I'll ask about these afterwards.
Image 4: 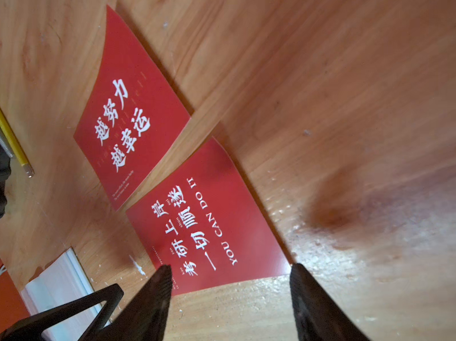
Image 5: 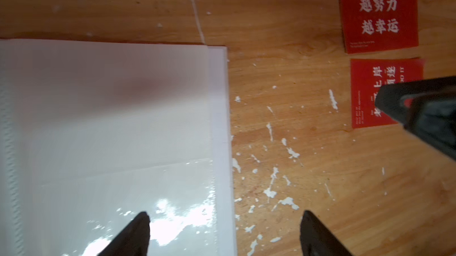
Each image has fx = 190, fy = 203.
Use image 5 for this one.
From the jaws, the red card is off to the right as seen in the photo.
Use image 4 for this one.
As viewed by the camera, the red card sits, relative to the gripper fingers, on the left.
